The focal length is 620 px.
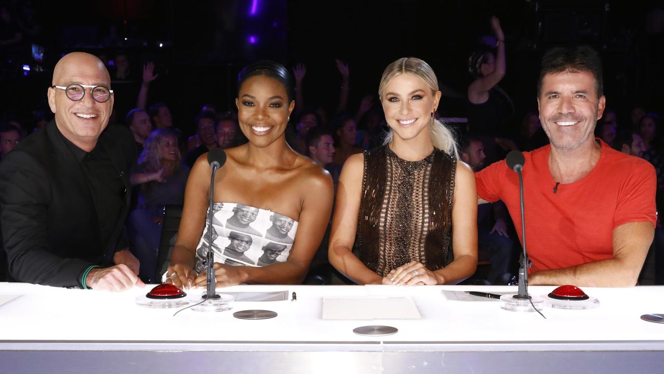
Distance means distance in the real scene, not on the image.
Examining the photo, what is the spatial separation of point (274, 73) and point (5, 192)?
1.22 m

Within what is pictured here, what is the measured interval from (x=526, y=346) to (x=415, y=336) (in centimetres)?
27

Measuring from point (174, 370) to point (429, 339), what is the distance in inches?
25.3

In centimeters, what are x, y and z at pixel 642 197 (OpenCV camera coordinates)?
(131, 4, 261)

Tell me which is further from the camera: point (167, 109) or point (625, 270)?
point (167, 109)

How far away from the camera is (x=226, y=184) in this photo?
2.88 metres

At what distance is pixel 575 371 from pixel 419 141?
1.51 meters

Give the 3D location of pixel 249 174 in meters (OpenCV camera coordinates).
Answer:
(-0.39, -0.06, 2.91)

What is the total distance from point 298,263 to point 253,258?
0.21m

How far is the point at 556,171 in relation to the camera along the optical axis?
2.83 m

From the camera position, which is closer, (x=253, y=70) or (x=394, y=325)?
(x=394, y=325)

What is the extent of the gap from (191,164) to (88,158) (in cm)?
270

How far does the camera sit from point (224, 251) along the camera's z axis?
9.27 ft

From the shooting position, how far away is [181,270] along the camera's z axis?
7.45 feet

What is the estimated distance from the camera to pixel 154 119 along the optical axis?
21.6 feet

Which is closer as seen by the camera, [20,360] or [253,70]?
[20,360]

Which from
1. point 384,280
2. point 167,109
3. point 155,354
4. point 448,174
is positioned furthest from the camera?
point 167,109

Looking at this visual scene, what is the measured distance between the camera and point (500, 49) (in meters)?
6.45

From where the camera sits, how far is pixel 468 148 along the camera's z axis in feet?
16.1

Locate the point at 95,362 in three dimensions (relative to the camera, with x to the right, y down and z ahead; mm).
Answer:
(-581, 431, 1518)

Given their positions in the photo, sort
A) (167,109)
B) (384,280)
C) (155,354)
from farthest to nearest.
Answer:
(167,109) > (384,280) > (155,354)

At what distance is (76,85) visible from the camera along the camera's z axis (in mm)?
2617

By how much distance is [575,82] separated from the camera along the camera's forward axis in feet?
9.03
